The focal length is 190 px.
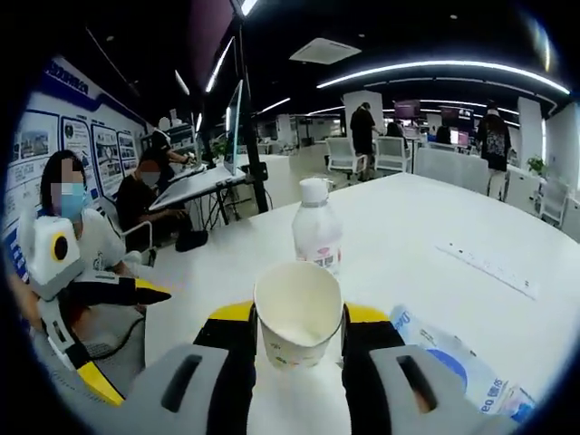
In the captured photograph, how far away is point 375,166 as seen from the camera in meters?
2.717

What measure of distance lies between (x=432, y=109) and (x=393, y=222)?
5.282m

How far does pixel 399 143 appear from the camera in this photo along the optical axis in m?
2.288

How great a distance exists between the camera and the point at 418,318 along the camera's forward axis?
0.184 metres

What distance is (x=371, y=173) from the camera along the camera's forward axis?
294.3cm

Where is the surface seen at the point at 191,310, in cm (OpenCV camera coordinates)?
(-18.0, 15.1, 25.7)

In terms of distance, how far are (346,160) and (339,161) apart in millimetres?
157

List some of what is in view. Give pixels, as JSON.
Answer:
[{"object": "paper cup", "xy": [298, 313]}]

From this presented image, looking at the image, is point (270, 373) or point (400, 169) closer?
point (270, 373)

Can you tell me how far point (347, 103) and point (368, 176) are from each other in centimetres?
321.6

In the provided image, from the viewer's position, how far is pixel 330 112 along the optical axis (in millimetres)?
4962

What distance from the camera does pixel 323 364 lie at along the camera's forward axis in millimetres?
172

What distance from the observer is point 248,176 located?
0.493 meters

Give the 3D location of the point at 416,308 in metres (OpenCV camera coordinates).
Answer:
(0.170, 0.128, 0.217)

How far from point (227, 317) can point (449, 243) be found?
45.2cm

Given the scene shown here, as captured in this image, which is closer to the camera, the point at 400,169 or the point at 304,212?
the point at 304,212

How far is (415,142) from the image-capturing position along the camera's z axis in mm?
2877

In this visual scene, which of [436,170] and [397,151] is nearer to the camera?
[436,170]
